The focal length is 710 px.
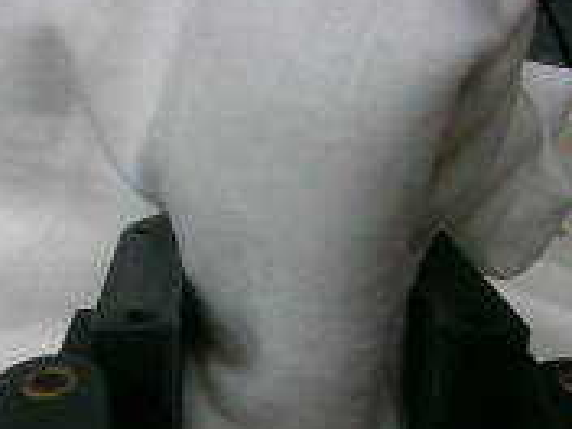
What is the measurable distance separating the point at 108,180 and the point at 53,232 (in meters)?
0.011

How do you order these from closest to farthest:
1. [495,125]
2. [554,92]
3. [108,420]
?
[108,420] → [495,125] → [554,92]

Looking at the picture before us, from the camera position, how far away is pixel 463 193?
90 mm

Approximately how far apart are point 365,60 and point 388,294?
25mm

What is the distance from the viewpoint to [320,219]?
71 mm

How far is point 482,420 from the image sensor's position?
3.02 inches

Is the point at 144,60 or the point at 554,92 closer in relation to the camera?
the point at 144,60

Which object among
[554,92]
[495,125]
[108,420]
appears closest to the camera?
[108,420]

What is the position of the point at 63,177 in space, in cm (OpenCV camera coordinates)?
(-3.2, -0.5, 9.8)

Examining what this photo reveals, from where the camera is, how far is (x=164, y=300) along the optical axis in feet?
0.243

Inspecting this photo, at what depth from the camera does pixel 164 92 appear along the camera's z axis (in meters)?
0.084

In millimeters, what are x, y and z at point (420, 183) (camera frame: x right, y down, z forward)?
(13, -3, 72)

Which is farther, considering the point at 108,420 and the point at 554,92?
the point at 554,92

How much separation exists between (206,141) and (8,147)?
0.125 feet

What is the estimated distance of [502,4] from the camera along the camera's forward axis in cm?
7.3

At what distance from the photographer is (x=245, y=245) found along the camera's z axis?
77 millimetres

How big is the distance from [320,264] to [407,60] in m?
0.022

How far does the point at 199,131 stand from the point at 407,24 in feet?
0.085

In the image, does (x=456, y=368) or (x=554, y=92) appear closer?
(x=456, y=368)

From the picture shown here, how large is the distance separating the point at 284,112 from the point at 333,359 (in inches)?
1.03

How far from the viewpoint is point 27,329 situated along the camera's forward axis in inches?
3.82

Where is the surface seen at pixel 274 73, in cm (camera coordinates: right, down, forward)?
(-0.1, -1.4, 7.1)

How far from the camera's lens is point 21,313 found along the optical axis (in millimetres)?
97
